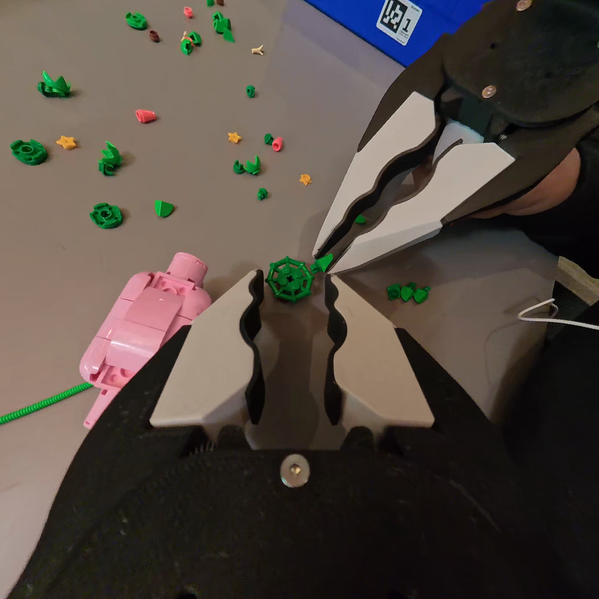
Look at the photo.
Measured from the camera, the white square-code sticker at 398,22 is 27.4 centimetres away.
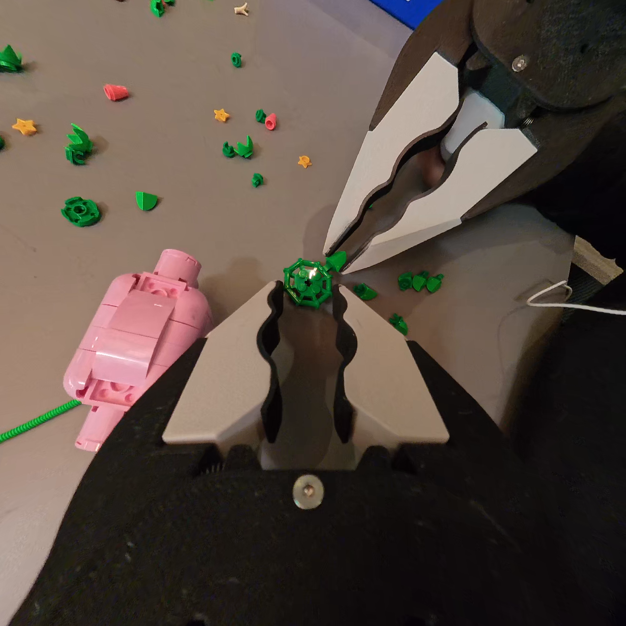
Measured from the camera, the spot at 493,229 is 22.5 centimetres away.
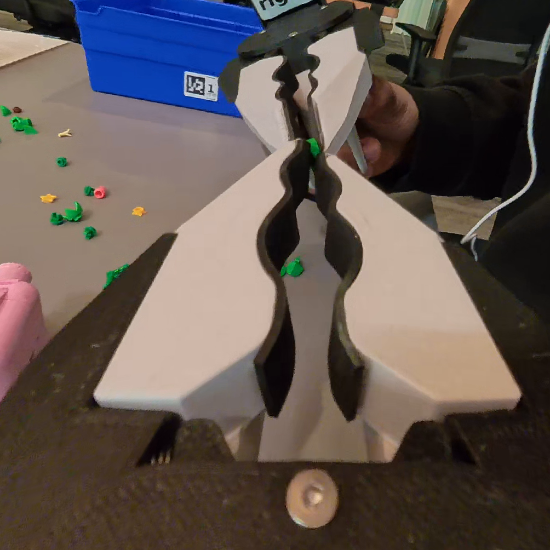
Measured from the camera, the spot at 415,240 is 9.2 centimetres away.
